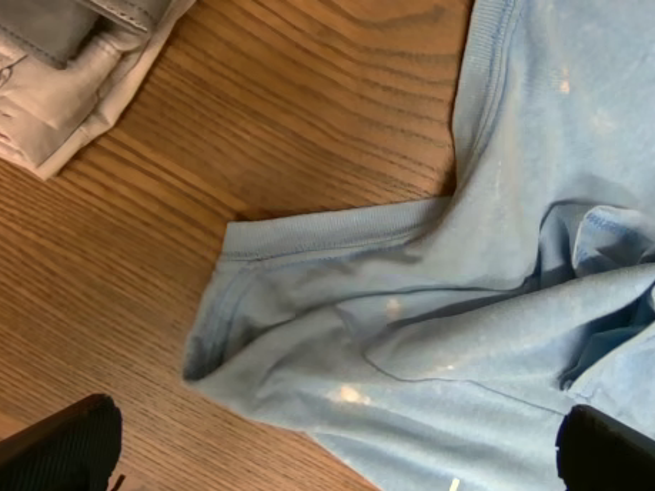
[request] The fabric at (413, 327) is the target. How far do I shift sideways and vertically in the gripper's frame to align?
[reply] 34 mm to the right, then 54 mm down
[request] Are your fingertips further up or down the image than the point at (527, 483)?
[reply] up
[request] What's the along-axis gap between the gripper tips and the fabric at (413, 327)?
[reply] 112 mm
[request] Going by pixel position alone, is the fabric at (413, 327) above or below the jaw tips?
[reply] above
